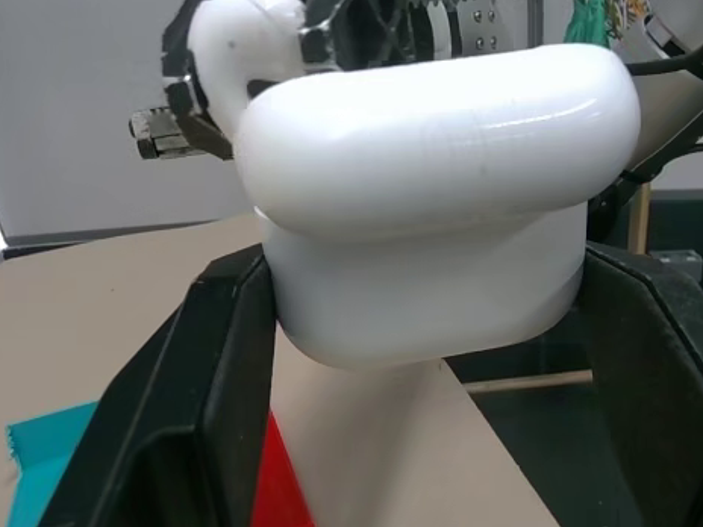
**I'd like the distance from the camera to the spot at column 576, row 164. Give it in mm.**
Roughly 70 mm.

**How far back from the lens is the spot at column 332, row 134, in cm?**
Roughly 6.8 cm.

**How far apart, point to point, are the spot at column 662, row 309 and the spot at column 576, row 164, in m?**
Roughly 0.021 m.

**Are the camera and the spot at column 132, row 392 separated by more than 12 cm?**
No.

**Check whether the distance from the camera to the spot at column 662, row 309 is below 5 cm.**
No.

